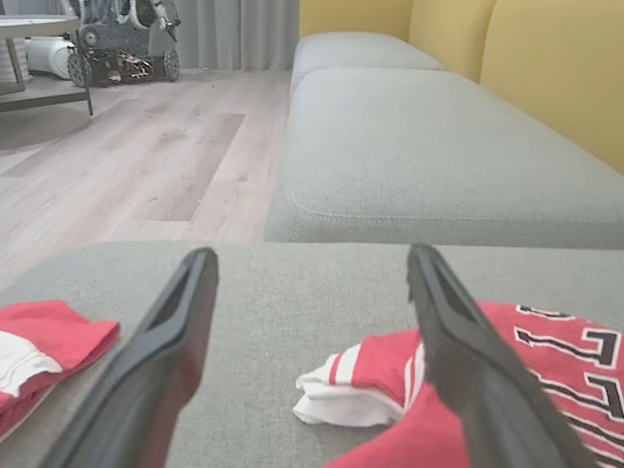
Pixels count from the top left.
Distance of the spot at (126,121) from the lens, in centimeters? 223.1 cm.
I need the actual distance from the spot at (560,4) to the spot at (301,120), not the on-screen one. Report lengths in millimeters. It's about 641 mm.
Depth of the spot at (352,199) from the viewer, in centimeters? The depth is 64.1 cm.
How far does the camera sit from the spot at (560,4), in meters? Estimated at 1.052 m.
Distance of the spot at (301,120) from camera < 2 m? Yes.
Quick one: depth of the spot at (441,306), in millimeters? Depth: 86 mm.
